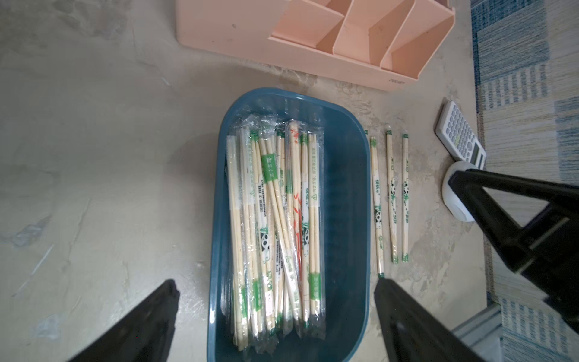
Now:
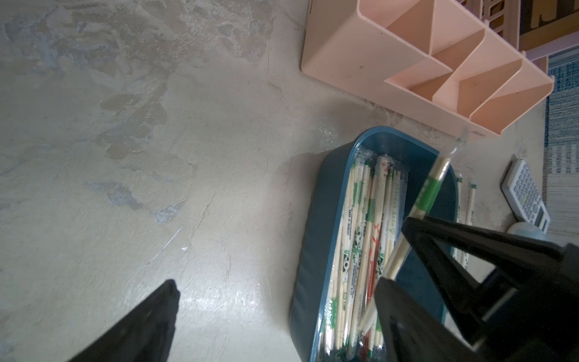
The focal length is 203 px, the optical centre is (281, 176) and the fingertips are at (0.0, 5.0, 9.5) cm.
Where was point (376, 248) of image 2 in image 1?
[299, 219]
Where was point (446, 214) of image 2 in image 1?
[362, 169]
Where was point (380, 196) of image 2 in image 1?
[294, 164]
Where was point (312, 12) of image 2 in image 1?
out of view
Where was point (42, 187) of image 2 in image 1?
out of view
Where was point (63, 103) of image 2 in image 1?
out of view
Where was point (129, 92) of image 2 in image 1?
out of view
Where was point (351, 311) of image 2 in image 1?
[281, 288]
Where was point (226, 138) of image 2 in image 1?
[92, 134]
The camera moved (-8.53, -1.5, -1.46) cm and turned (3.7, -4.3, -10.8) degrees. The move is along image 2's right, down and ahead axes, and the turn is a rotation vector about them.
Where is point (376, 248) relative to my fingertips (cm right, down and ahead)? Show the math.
Same point in image 1: (299, 219)
Lens distortion: small
Without the rotation = (299, 219) rotated by (-3.7, 4.3, 10.8) degrees = (305, 237)
Parallax in x = 305 - 376 = -71 px
Pixels from centre = 305 - 281 = 24 px
Depth = (focal length * move right - pixels from centre * move ahead) / parallax = (203 * (-8.53) - 24 * (-1.46)) / (-71) = (-1731.59 - (-35.04)) / (-71) = -1696.55 / (-71) = 23.9 cm
Right of the camera: about 11.3 cm
Down from the camera: about 8.1 cm
Offset = (right, down, depth) - fingertips = (11.3, 8.1, 23.9) - (0.0, 5.0, 9.5) = (11.3, 3.1, 14.4) cm
Between the fingers? no
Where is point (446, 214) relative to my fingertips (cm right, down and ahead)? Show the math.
Same point in image 1: (362, 169)
Lens distortion: small
Without the rotation = (362, 169) rotated by (-3.7, 4.3, 10.8) degrees = (379, 199)
Parallax in x = 379 - 446 = -67 px
Pixels from centre = 379 - 281 = 98 px
Depth = (focal length * move right - pixels from centre * move ahead) / parallax = (203 * (-8.53) - 98 * (-1.46)) / (-67) = (-1731.59 - (-143.08)) / (-67) = -1588.51 / (-67) = 23.7 cm
Right of the camera: about 19.4 cm
Down from the camera: about 4.2 cm
Offset = (right, down, depth) - fingertips = (19.4, 4.2, 23.7) - (0.0, 5.0, 9.5) = (19.4, -0.8, 14.2) cm
Between the fingers? no
